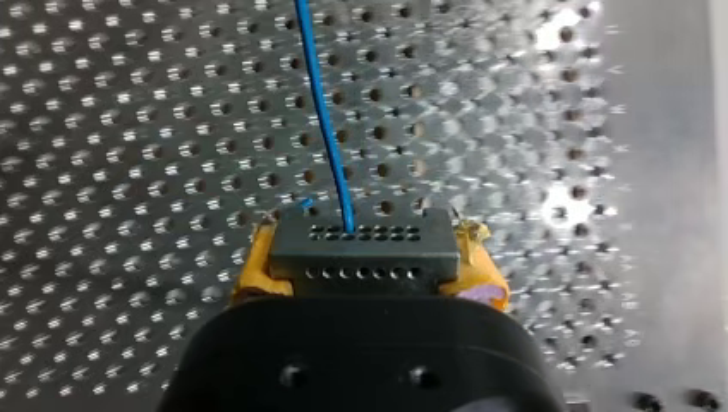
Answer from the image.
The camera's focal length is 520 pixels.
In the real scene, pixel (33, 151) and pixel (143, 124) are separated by 67 mm, point to point.
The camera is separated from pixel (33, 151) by 294 mm.
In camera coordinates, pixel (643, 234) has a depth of 280 mm.
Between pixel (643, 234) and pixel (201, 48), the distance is 259 mm.
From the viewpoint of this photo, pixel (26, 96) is 291 mm away.
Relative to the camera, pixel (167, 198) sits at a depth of 291 mm.
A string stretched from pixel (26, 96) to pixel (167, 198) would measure 97 mm.
